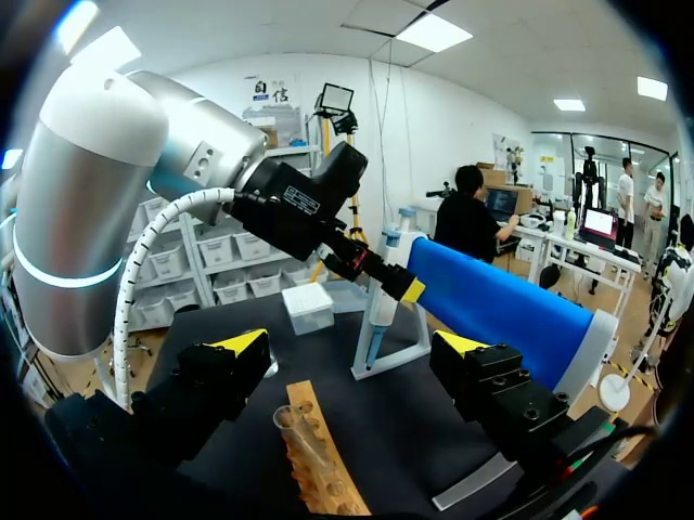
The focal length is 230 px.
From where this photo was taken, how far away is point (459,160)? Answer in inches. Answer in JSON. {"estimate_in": 115.9}
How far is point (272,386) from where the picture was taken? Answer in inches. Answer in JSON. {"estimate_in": 14.2}
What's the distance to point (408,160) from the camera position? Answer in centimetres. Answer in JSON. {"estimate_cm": 262.0}
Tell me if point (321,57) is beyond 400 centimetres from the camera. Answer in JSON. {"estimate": false}
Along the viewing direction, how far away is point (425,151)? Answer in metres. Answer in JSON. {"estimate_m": 2.676}
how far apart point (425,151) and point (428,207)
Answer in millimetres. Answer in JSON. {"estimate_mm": 993}
